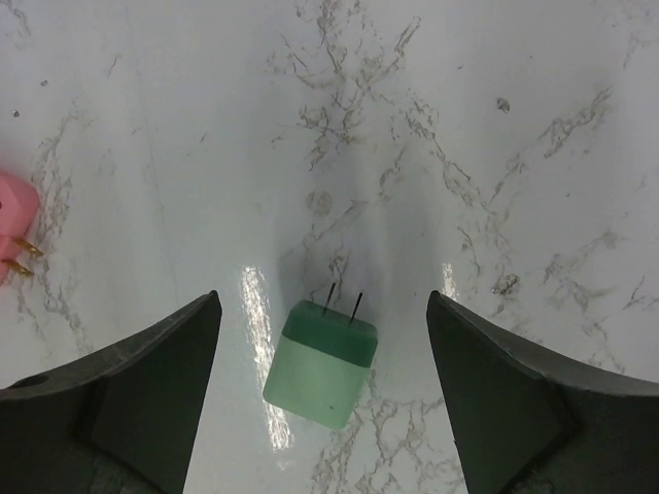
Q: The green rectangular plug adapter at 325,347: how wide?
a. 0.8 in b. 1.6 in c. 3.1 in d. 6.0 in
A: b.
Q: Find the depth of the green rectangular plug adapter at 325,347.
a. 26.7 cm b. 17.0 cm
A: b.
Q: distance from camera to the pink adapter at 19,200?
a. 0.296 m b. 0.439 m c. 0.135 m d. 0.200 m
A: d.
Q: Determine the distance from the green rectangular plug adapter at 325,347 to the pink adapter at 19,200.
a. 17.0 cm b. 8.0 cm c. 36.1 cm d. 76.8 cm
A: a.
